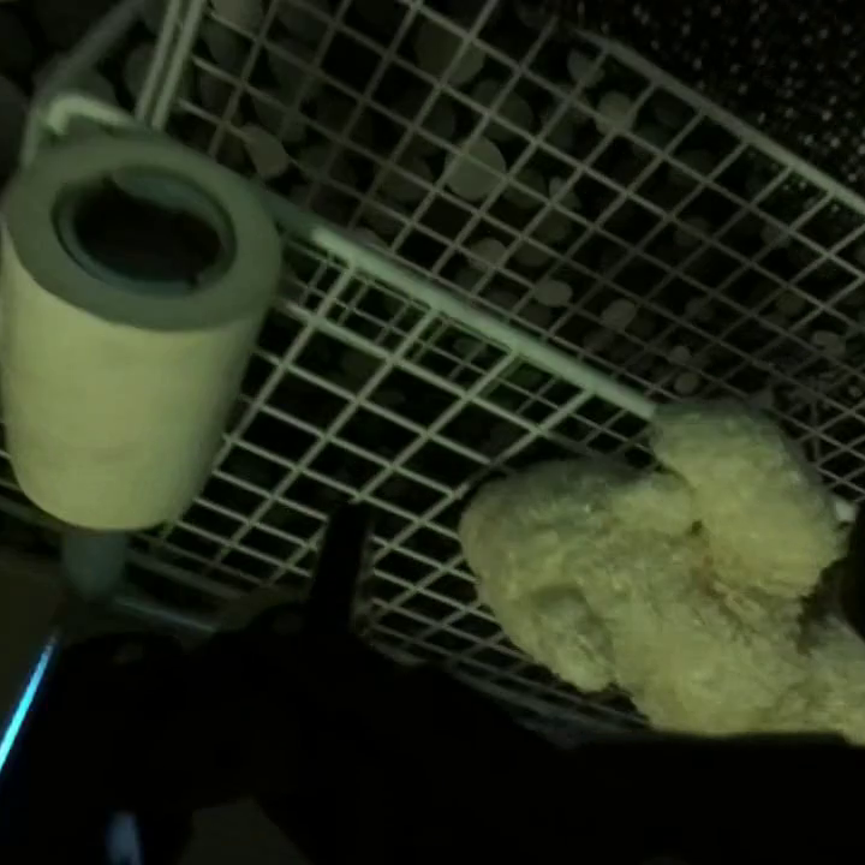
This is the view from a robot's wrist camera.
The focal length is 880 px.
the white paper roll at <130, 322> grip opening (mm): 61
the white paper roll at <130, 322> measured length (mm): 115
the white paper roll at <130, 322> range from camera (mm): 202
